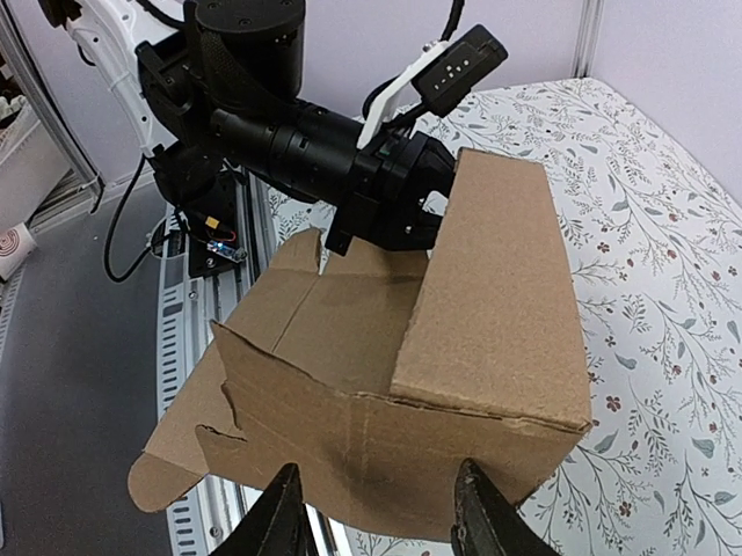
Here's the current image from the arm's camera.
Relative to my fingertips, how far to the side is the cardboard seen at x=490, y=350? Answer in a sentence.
In the left-right direction, the cardboard is displaced from the claw by 2.9 centimeters to the right.

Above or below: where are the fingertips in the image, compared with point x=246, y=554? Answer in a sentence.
In the image, the fingertips are above point x=246, y=554.

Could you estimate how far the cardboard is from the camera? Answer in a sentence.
From the viewpoint of this photo, the cardboard is 9.6 centimeters away.

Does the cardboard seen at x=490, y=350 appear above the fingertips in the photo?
Yes.

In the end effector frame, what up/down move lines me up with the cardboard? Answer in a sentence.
In the gripper frame, the vertical correction needed to align with the cardboard is 3.0 centimeters up.

